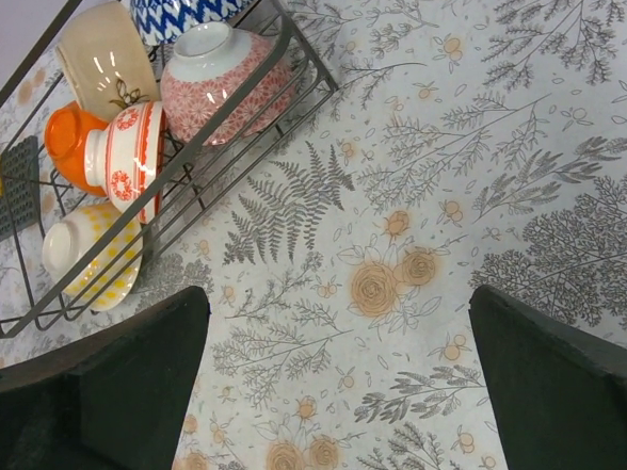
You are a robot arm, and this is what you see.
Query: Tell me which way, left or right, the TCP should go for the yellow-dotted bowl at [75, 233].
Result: I'm going with left.
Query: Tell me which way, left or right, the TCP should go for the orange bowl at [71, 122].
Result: I'm going with left.
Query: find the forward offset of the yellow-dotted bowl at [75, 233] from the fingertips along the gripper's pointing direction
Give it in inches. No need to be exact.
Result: 8in in the pointing direction.
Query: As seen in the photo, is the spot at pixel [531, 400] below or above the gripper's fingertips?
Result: The spot at pixel [531, 400] appears below the gripper's fingertips in the photo.
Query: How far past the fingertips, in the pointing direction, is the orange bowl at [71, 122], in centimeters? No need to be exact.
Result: 31cm or so.
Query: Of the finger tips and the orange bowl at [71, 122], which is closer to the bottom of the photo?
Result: The finger tips are closer to the bottom edge than the orange bowl at [71, 122].
